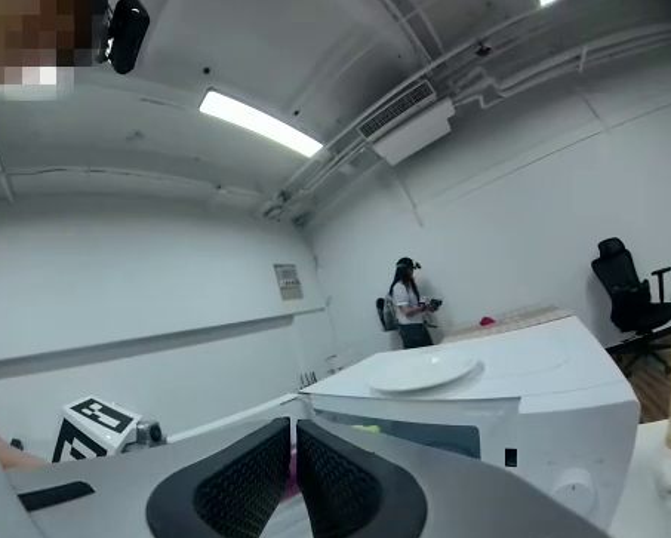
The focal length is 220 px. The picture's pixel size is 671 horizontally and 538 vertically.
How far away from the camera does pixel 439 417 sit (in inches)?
7.93

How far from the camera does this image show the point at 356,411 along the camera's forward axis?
0.284m

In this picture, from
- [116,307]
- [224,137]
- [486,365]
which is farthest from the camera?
[224,137]

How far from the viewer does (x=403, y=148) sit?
2.662 metres

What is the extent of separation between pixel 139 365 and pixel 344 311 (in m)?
2.788

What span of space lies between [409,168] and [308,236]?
1.876 metres

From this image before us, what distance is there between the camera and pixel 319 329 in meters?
3.383

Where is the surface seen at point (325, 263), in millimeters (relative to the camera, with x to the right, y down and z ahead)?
(-165, -98, 3673)

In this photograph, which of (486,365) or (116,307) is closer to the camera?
(486,365)

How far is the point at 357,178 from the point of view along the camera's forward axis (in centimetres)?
331.5

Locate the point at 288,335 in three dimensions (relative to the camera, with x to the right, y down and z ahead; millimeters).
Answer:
(-639, 910, 2923)

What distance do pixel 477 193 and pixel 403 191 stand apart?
0.921 metres

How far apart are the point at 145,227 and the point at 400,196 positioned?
3.134m

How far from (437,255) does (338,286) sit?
59.12 inches

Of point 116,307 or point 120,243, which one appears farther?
point 120,243

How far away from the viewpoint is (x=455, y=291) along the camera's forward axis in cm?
263.4

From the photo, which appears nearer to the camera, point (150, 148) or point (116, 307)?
point (116, 307)

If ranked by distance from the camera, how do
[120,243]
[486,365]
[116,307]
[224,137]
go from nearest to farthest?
[486,365], [116,307], [120,243], [224,137]

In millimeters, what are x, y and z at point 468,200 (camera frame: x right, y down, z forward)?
(1597, -843, 2593)

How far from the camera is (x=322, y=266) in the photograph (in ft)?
12.139

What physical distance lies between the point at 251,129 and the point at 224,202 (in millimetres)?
1371

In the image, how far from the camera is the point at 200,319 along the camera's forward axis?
2062mm

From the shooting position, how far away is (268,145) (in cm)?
253.1
